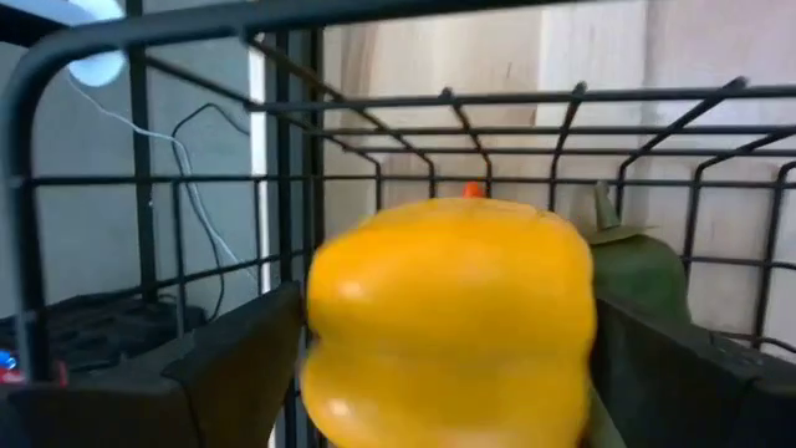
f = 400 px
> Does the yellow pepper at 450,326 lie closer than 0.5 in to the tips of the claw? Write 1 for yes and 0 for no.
0
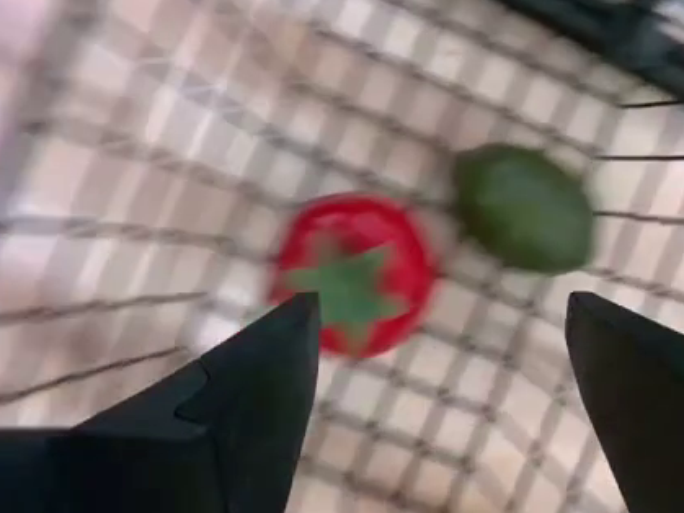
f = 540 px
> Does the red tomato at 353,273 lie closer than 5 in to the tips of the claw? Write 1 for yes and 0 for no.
1
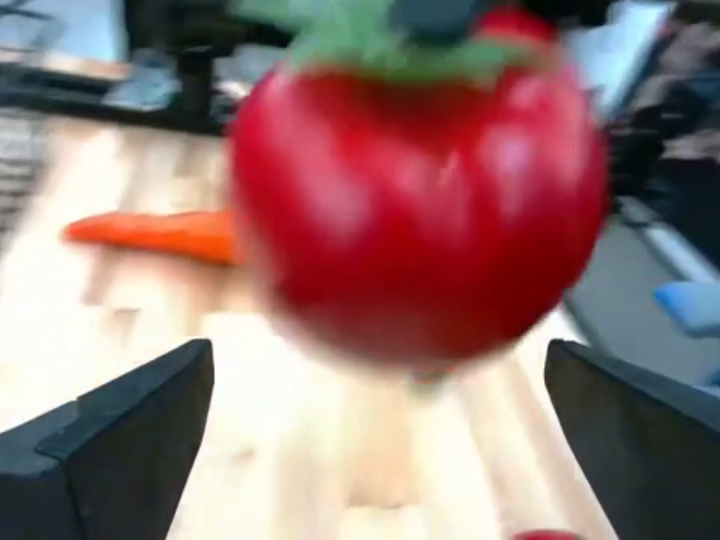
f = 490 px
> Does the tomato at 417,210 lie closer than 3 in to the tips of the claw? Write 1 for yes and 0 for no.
1
